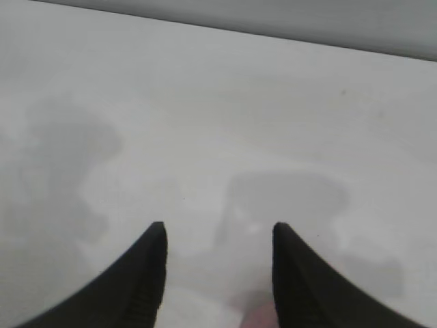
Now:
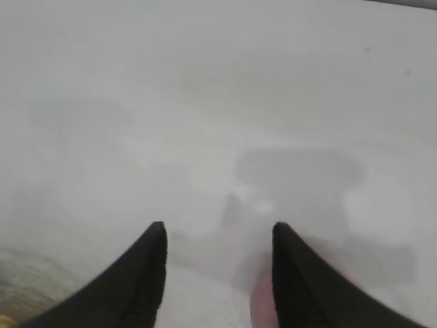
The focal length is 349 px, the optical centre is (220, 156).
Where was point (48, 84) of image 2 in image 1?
[33, 121]
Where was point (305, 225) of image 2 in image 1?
hidden
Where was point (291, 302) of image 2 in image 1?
on the gripper
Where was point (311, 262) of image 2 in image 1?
on the gripper
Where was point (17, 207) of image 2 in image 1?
out of view
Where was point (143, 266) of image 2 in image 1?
on the gripper
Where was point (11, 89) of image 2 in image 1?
out of view
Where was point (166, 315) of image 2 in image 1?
out of view
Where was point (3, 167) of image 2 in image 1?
out of view
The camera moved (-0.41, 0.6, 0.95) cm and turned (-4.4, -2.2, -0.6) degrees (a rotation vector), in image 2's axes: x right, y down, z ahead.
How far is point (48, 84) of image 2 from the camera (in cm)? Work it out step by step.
Match in image 1: (33, 121)
Lens distortion: small
Corrected for the turn = (33, 121) rotated by (4.4, 2.2, 0.6) degrees = (49, 93)
Shift in y = 93 − 84 = 9 px, too small to triangulate
Depth by eye ≈ 31.0 cm
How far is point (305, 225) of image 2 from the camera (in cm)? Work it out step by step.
Match in image 1: hidden, so can't triangulate
Depth by eye ≈ 24.5 cm
